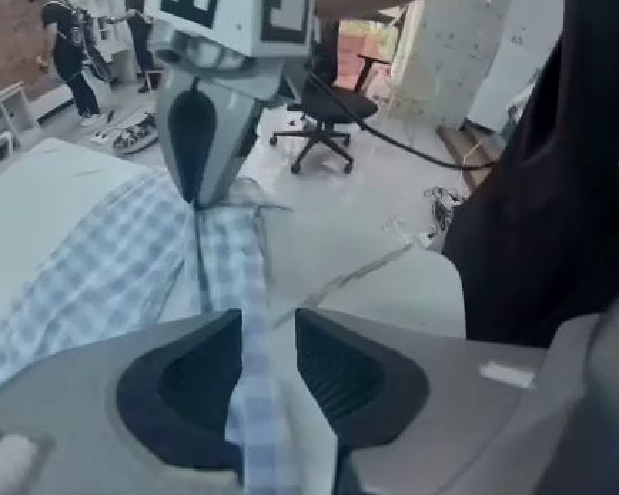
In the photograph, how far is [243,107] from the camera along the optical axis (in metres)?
0.112

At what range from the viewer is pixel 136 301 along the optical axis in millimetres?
128

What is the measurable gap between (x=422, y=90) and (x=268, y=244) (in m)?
2.733

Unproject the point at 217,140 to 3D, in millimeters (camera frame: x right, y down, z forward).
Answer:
(-62, -73, 126)

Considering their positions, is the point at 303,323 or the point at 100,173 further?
the point at 100,173

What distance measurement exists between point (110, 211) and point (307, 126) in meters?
1.838

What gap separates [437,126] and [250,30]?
116.16 inches

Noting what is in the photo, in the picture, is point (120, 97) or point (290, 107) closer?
point (290, 107)

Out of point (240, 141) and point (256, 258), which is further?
point (256, 258)

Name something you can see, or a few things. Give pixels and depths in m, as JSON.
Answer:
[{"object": "shirt", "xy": [248, 318], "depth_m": 0.147}]

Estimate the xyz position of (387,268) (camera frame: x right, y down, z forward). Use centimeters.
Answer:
(6.8, 2.0, 19.3)

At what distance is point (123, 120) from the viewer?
4.787 ft

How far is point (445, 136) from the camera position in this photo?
6.708 ft

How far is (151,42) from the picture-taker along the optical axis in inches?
2.74

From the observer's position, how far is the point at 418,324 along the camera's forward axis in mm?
169

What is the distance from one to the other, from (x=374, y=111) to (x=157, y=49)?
141.6 centimetres

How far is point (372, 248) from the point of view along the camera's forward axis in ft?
0.663

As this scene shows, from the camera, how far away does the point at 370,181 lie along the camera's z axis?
4.791 feet
